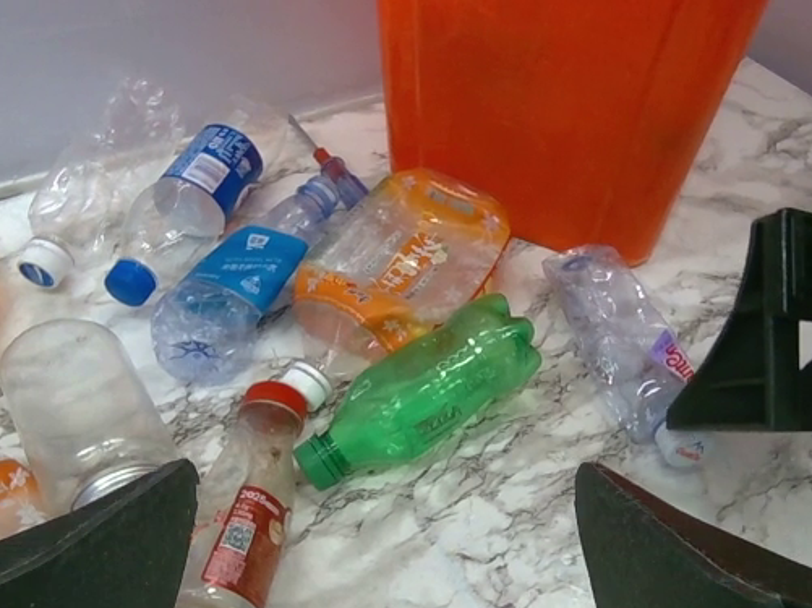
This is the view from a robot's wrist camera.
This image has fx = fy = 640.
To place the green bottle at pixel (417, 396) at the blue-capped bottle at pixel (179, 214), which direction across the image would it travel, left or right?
Left
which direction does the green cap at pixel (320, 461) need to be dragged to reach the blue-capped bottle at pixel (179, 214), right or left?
Left
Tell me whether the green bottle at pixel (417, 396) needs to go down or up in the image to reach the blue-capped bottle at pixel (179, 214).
Up
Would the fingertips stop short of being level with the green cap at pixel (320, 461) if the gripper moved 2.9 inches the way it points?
Yes
